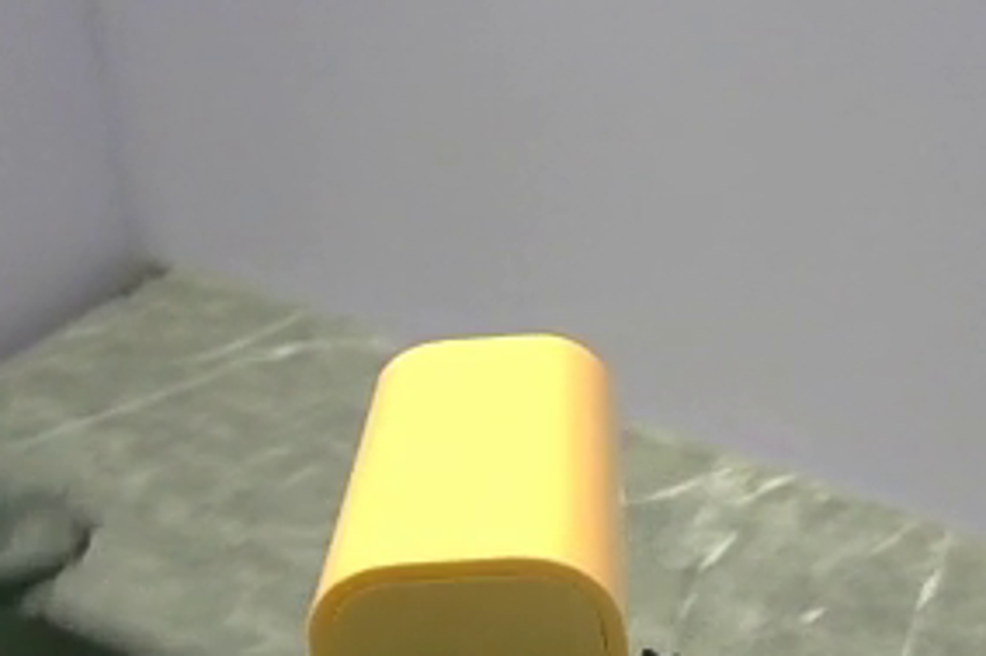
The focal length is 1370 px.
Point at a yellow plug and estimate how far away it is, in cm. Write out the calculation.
Location: (466, 616)
Edge pixels: (309, 635), (624, 616)
Span in the image = sqrt((624 - 309)^2 + (635 - 616)^2) = 316 px
Physical span ≈ 2.7 cm
Depth = focal length * physical span / span in the image = 1370 * 2.7 / 316 = 11.7 cm
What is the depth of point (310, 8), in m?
0.737
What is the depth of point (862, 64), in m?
0.574
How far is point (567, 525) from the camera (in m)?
0.119
